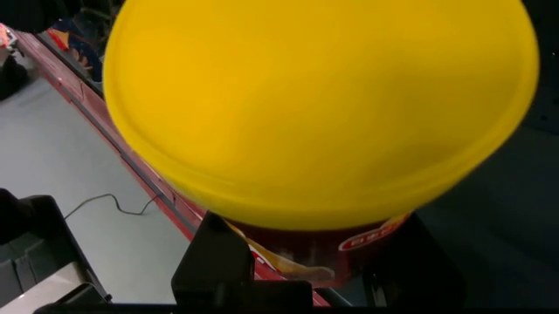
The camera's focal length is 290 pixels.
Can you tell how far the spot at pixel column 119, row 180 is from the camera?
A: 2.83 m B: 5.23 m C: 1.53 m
C
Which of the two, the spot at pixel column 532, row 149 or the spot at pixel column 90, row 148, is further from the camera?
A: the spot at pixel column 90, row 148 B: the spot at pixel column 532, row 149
A
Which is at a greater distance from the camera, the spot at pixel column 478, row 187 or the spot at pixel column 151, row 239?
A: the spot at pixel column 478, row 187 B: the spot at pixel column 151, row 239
B
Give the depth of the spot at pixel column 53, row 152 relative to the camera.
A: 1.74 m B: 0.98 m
A
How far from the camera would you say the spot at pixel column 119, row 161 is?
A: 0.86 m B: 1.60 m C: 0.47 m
B
